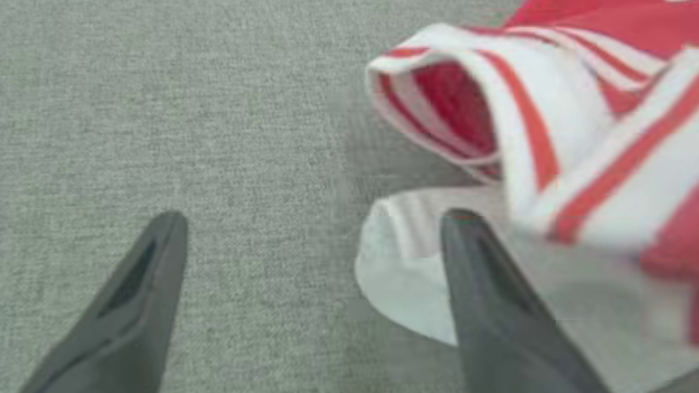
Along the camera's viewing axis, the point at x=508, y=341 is 8.0 cm out.
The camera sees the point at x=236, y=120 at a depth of 19.1 cm.
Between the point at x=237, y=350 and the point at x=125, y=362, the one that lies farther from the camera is the point at x=237, y=350.
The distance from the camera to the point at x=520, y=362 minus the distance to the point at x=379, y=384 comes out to -6.7 cm.
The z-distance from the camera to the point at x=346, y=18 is 23.6 cm.
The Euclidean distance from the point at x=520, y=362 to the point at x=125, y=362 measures 5.0 cm.
